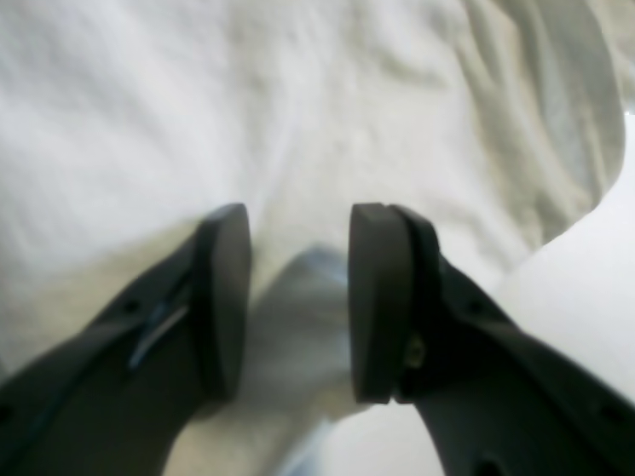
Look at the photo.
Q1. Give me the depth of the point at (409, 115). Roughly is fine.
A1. About 0.17 m from the camera.

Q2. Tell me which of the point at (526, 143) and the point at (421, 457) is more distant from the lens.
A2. The point at (526, 143) is the more distant one.

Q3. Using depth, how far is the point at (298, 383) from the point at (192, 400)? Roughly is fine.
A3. Around 0.03 m.

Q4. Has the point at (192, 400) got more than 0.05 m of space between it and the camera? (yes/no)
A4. yes

